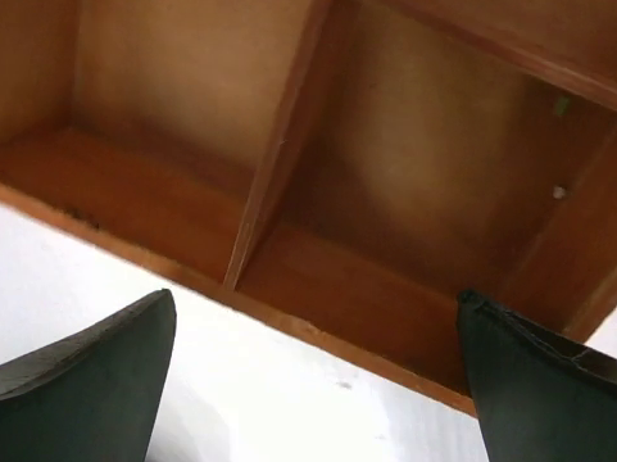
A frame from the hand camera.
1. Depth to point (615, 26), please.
around 128 millimeters
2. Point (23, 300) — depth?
around 232 millimeters
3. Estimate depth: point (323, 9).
around 102 millimeters
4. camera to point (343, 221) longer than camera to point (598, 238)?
yes
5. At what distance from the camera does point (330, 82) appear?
around 141 millimeters
